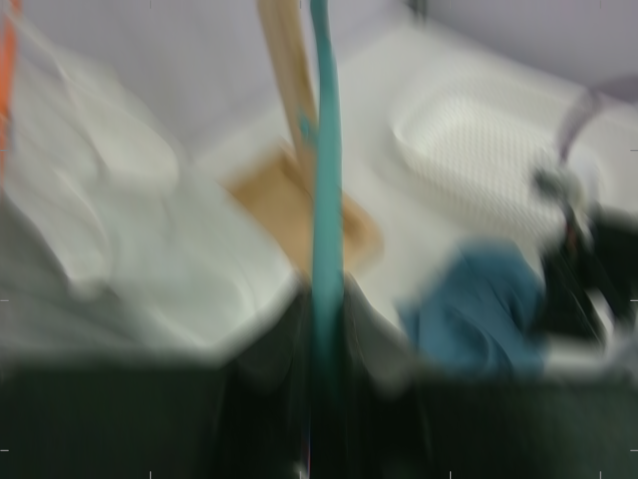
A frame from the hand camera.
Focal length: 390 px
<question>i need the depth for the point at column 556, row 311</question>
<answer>I'd say 13.9 in.</answer>
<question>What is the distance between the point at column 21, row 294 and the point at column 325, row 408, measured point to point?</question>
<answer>~9.4 in</answer>
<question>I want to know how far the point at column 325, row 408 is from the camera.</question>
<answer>The depth is 4.1 in.</answer>
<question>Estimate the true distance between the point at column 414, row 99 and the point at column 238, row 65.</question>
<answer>12.8 in</answer>
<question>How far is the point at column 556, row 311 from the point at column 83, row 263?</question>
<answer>~15.4 in</answer>
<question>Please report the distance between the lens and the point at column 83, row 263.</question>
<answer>10.5 in, roughly.</answer>
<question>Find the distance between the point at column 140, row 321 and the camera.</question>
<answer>The camera is 12.9 in from the point at column 140, row 321.</answer>
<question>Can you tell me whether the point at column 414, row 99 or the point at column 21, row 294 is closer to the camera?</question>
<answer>The point at column 21, row 294, it seems.</answer>
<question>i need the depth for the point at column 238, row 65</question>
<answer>27.8 in, roughly.</answer>
